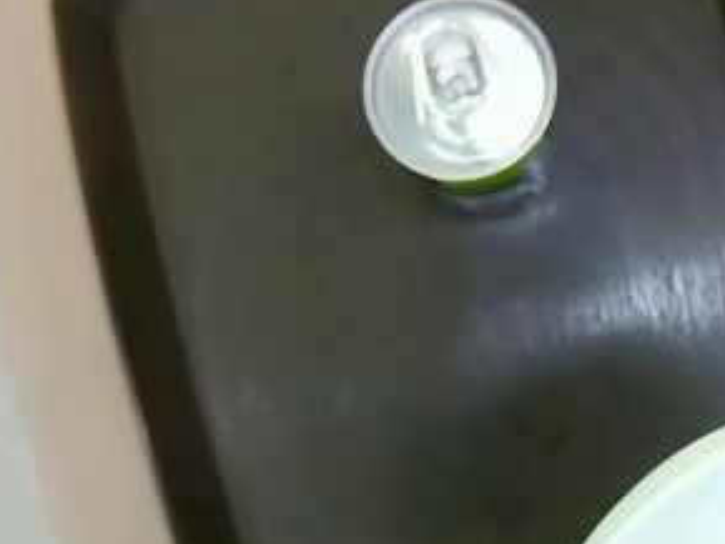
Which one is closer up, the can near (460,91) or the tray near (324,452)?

The can

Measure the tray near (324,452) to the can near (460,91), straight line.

~6.9 inches

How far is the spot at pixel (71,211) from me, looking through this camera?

~15.6 inches

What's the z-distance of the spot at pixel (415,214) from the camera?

~14.1 inches

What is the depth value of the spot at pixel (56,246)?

~15.6 inches

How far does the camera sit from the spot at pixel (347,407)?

~14.2 inches

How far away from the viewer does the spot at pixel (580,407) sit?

~13.4 inches

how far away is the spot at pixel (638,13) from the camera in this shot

~13.4 inches

